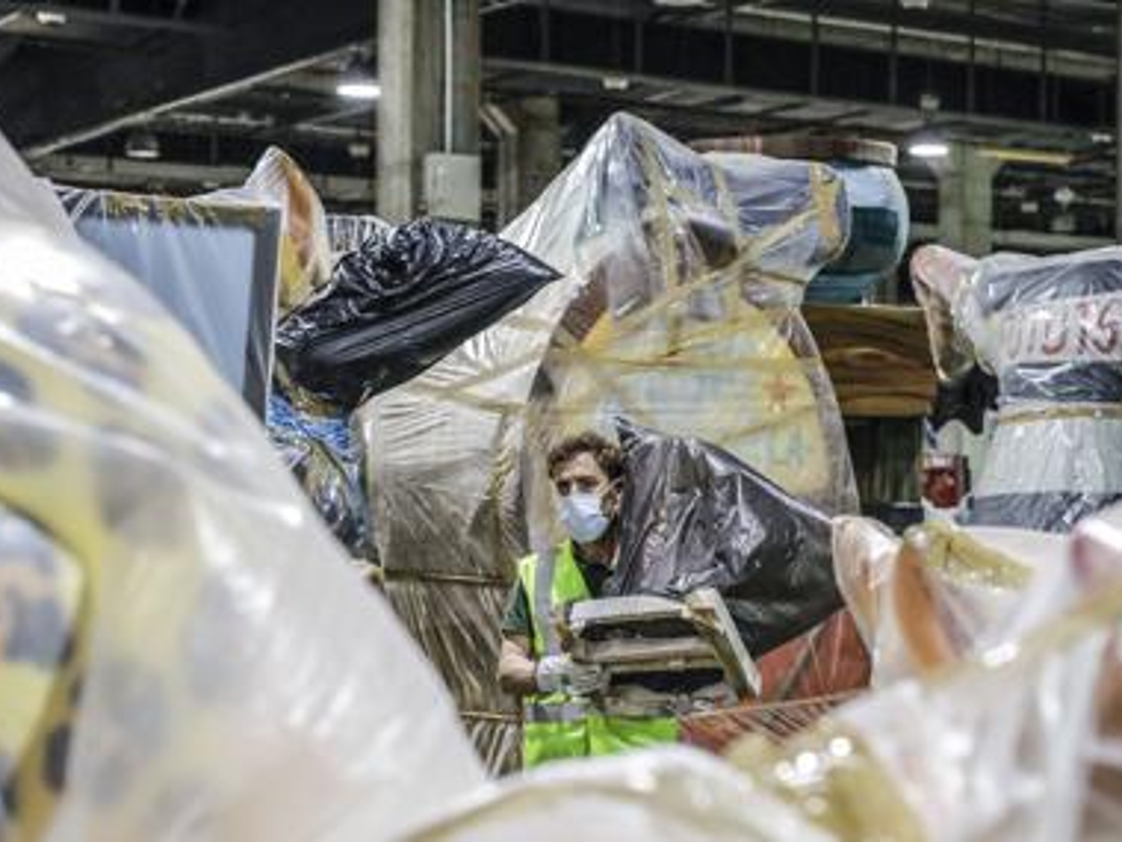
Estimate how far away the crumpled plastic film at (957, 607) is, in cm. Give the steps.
Edge pixels: (832, 553), (1059, 553)
Real size ≈ 15.7 cm
Size in pixels = 1059 - 832 = 227 px
Focal length ≈ 2290 px
Distance from the camera = focal length × real size / size in pixels = 2290 × 15.7 / 227 = 158.4 cm
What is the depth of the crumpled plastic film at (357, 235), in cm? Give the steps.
Edge pixels: (326, 228), (391, 228)
Real size ≈ 21.2 cm
Size in pixels = 391 - 326 = 65 px
Distance from the camera = focal length × real size / size in pixels = 2290 × 21.2 / 65 = 746.9 cm
